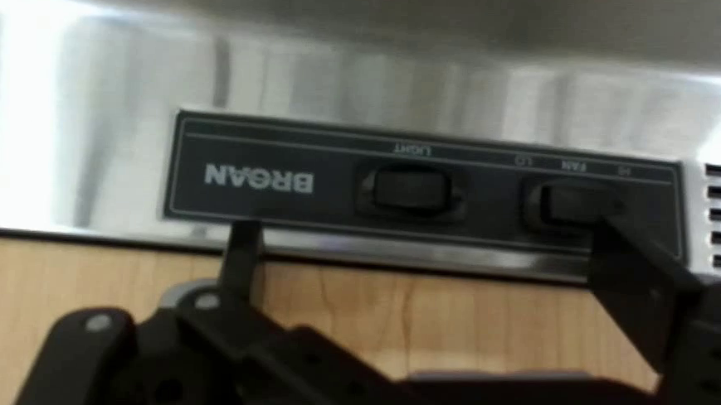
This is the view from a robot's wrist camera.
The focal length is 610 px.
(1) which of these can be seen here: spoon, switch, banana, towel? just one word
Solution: switch
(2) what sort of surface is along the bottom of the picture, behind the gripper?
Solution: light wood grain
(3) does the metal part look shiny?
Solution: yes, it does
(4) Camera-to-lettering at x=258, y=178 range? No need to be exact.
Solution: 16 cm from the camera.
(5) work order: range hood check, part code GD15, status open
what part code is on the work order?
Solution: GD15
